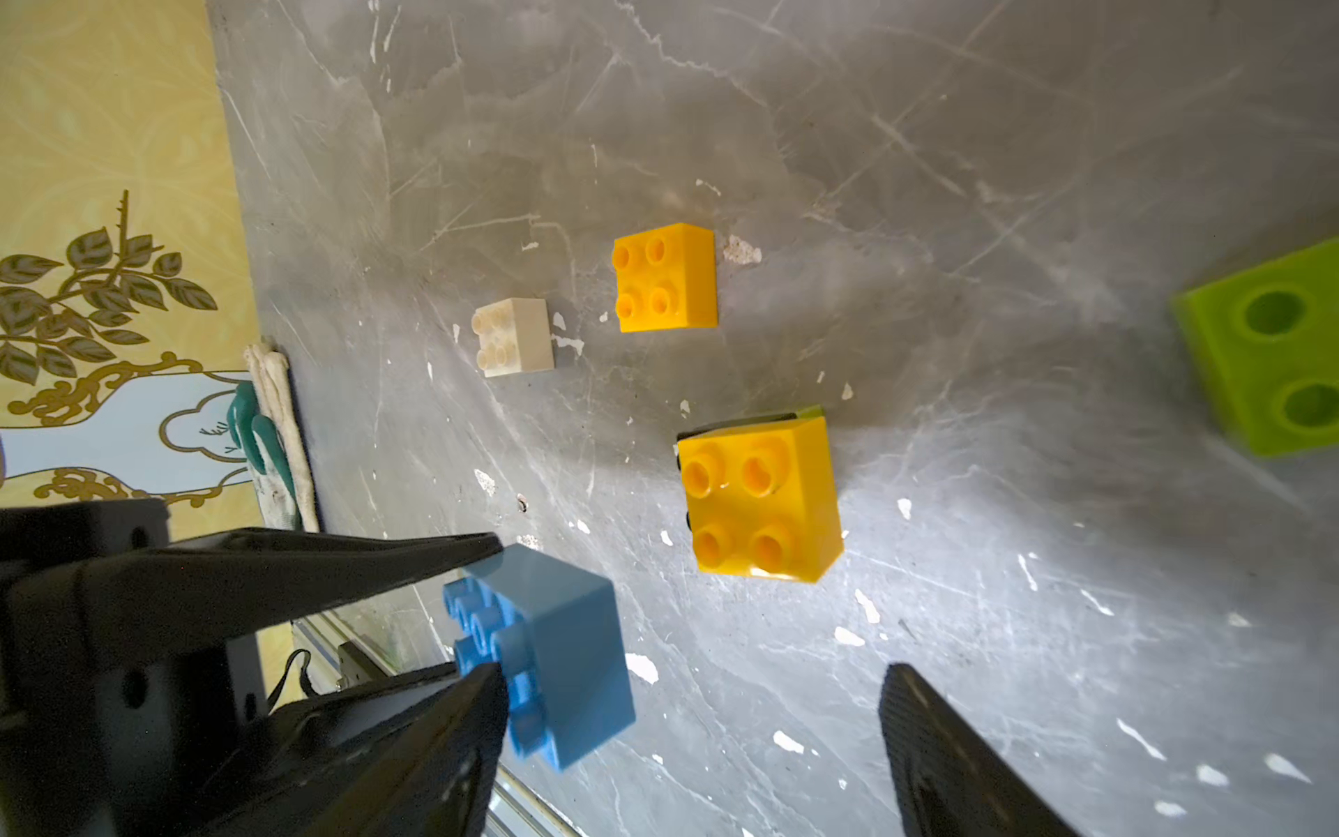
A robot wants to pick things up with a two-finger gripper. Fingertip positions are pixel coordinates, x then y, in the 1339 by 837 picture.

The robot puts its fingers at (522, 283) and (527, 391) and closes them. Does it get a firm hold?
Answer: Yes

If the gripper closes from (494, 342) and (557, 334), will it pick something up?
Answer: Yes

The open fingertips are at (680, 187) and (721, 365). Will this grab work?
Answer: Yes

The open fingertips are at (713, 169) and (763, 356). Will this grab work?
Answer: No

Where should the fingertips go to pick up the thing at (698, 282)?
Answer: [[633, 350], [724, 202]]

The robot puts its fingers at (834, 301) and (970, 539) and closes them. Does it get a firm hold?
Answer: No

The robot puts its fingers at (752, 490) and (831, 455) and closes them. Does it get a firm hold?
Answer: No

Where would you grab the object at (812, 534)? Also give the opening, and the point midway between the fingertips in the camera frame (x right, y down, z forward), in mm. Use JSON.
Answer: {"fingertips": [[748, 335], [813, 621]], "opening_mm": 77, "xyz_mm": [27, 15, 132]}

